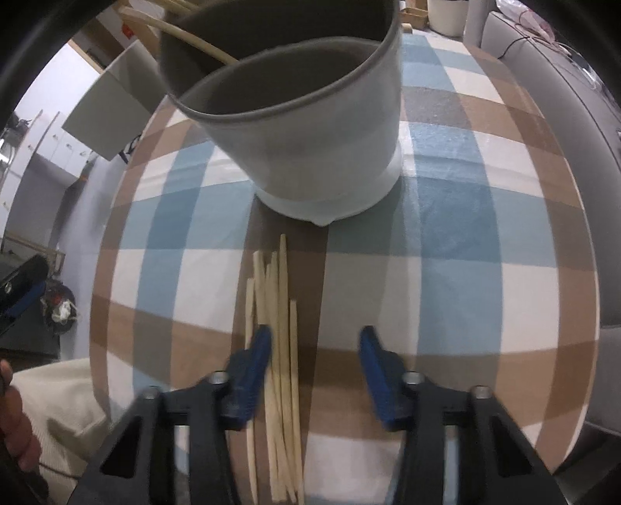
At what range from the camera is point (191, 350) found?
16.6 centimetres

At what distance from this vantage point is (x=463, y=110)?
16.1cm

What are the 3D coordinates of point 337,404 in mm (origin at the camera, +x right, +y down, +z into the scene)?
(14, 86, 136)

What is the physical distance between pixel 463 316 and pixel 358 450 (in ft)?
0.37

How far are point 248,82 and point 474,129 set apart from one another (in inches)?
7.78

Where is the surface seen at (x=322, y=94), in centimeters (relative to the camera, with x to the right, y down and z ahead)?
(0.2, -5.6, 6.2)

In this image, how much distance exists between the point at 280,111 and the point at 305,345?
0.13 metres

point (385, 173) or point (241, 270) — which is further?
point (241, 270)

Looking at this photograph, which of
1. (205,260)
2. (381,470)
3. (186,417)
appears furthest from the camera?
(205,260)

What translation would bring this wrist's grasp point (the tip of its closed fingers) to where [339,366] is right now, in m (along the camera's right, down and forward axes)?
(0.013, 0.024, 0.012)

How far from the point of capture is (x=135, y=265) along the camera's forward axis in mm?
201

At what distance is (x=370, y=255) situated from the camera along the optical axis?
0.15 meters

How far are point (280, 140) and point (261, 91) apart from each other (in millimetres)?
24

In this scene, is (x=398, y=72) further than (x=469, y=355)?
No

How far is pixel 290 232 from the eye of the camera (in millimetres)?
168

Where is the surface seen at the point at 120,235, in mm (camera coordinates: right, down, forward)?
(-241, -42, 219)

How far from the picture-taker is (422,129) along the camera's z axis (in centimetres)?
16.5

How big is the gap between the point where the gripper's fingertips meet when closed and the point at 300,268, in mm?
50

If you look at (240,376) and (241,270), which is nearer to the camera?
(240,376)

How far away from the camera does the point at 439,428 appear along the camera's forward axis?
0.176 feet

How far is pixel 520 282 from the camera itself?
0.12m

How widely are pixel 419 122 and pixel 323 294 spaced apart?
169mm

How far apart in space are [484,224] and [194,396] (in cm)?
19.5

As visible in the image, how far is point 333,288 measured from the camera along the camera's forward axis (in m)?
0.15

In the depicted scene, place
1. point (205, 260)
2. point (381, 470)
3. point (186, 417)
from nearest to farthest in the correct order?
point (186, 417) → point (381, 470) → point (205, 260)

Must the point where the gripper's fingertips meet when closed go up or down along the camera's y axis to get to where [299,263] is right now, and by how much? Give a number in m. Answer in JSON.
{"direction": "up", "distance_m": 0.041}

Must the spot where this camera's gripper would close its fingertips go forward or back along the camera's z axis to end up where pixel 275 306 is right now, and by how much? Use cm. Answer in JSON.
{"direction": "forward", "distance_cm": 2.7}
